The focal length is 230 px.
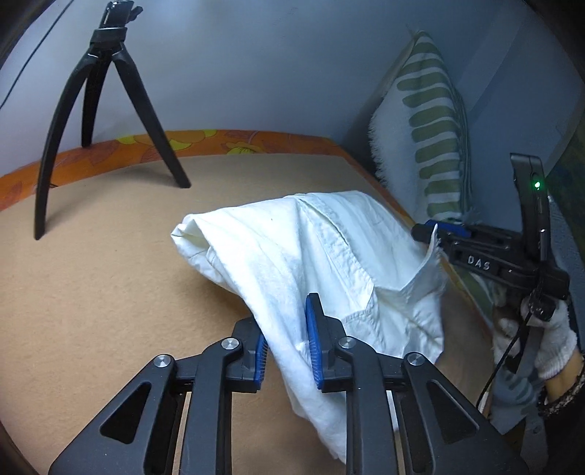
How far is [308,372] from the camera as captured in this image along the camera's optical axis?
81 mm

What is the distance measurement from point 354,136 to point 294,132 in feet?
0.615

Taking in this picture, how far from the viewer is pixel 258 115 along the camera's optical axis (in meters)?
0.372

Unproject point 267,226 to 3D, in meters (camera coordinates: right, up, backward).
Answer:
(-0.012, 0.009, -0.137)

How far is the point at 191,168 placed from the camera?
0.734 ft

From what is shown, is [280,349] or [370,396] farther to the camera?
[280,349]

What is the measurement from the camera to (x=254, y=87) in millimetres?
317

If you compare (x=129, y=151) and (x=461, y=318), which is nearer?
(x=129, y=151)

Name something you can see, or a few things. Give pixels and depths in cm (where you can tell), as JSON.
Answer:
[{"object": "white knit glove", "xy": [548, 339]}, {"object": "orange flowered sheet", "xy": [234, 140], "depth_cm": 31.0}]

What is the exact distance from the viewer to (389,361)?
68 millimetres

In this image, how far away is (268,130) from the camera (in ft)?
1.316

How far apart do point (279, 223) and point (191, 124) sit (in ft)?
0.953

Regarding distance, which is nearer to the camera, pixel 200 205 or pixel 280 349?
pixel 280 349

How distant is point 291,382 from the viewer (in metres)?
0.078

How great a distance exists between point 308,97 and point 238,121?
0.155 m

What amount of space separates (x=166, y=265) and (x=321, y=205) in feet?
0.430

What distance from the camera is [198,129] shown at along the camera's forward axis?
32.3cm

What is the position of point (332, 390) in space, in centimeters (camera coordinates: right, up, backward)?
(1.5, -5.2, -6.5)
